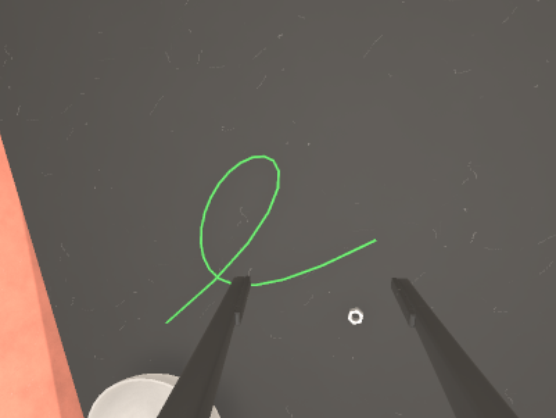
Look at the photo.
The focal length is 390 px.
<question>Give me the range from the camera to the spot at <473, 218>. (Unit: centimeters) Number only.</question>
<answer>41.6</answer>
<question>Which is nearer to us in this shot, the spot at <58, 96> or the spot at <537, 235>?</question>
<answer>spot at <537, 235></answer>
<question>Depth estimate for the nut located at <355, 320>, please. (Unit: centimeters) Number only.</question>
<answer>45.9</answer>
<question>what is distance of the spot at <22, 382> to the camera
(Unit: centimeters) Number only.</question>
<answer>60.4</answer>
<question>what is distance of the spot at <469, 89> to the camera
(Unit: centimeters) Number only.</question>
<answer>39.9</answer>
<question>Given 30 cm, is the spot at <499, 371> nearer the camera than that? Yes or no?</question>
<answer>No</answer>
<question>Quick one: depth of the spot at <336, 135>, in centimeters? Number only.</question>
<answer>43.9</answer>
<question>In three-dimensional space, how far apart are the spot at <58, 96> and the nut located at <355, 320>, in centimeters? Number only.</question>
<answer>46.4</answer>
